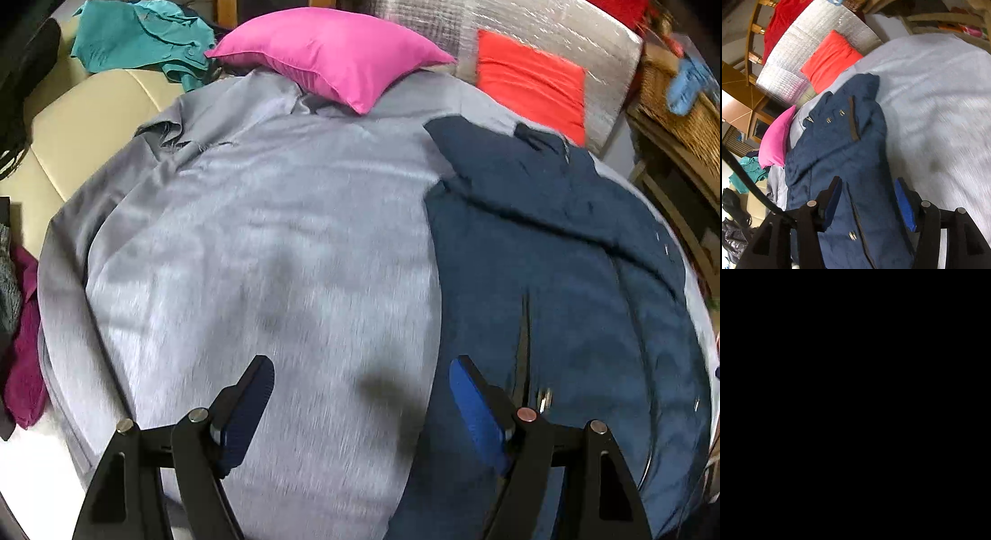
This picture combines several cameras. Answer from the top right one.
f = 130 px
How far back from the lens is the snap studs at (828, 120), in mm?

317 mm.

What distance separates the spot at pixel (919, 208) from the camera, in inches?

2.6 in.

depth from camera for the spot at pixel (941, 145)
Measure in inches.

5.3 in.

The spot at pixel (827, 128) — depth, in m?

0.307 m.

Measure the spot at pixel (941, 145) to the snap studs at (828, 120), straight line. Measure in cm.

25.8 cm.

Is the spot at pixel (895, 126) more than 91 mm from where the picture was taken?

Yes.

